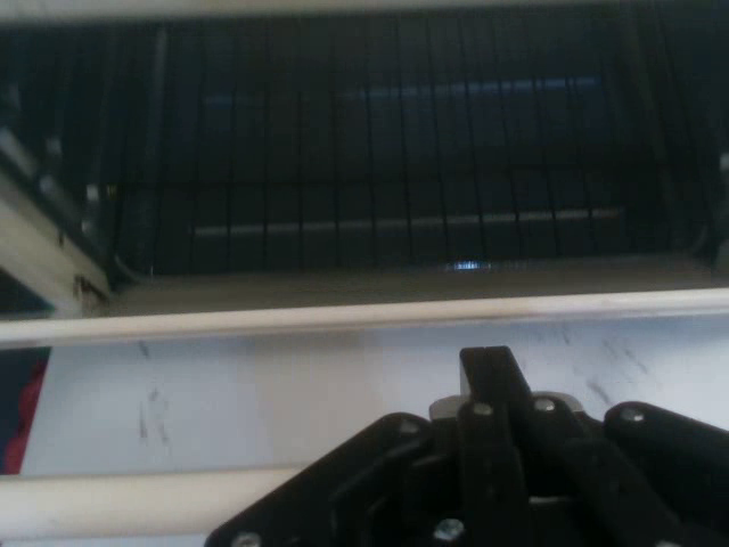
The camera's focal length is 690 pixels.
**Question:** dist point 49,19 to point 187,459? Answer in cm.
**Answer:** 30.1 cm.

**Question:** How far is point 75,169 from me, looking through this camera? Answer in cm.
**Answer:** 39.2 cm.

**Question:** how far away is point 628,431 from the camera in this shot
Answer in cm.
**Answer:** 13.3 cm.

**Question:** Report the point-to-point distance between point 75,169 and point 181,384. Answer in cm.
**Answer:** 15.1 cm.

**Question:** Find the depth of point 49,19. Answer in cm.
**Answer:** 19.9 cm.

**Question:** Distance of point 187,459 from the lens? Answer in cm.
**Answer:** 43.2 cm.

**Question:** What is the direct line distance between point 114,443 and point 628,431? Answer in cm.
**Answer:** 37.6 cm.

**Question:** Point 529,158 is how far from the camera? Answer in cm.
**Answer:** 49.3 cm.

